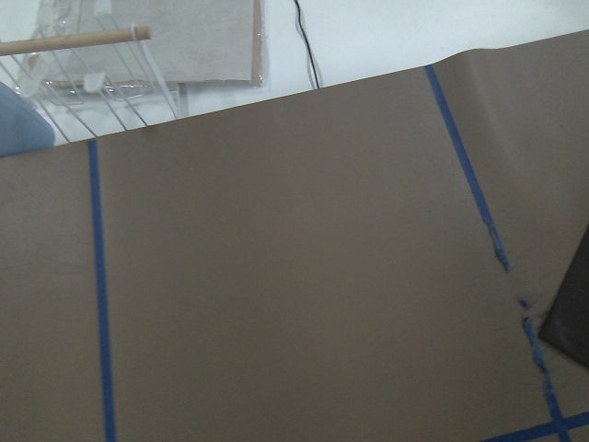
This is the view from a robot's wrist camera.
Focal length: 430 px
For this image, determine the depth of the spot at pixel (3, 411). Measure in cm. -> 36 cm
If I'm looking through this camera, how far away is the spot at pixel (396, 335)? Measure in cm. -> 39 cm
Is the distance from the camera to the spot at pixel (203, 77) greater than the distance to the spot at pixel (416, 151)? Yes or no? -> yes
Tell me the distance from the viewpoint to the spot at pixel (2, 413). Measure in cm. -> 36 cm
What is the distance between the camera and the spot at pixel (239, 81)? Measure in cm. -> 53 cm
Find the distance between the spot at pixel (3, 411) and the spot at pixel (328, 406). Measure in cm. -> 28 cm
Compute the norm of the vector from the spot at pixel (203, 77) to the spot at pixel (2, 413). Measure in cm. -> 41 cm
